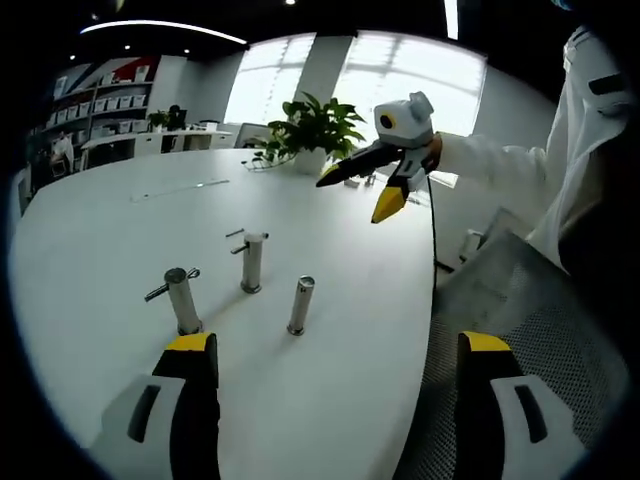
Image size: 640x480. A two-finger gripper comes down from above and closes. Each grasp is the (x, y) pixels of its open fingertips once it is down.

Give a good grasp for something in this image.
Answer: [[293, 296], [308, 315]]

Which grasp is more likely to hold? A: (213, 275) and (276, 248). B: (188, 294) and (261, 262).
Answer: A

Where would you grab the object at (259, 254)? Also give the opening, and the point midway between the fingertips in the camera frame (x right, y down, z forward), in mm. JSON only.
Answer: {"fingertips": [[211, 268], [281, 254]], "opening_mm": 85, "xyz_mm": [-90, 17, 212]}

